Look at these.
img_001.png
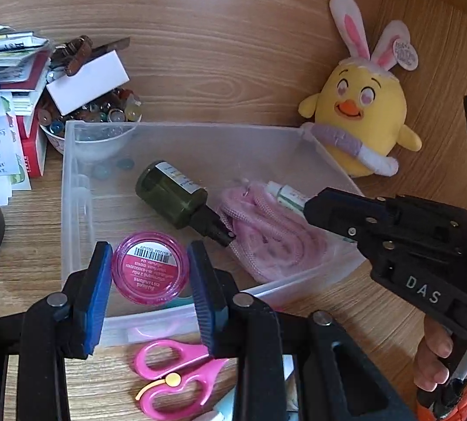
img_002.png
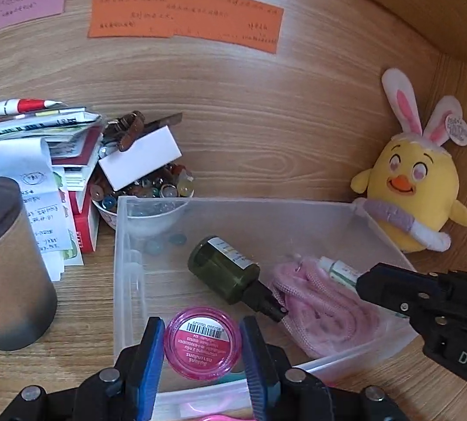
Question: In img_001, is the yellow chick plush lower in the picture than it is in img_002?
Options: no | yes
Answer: no

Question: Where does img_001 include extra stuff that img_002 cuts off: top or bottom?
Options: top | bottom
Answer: bottom

